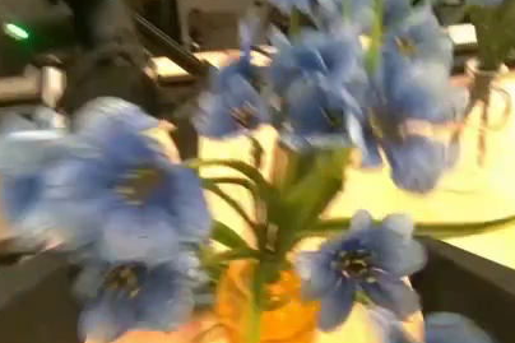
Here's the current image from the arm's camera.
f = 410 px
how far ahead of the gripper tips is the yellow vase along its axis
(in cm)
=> 11.0
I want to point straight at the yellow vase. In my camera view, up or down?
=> down
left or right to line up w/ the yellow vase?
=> right
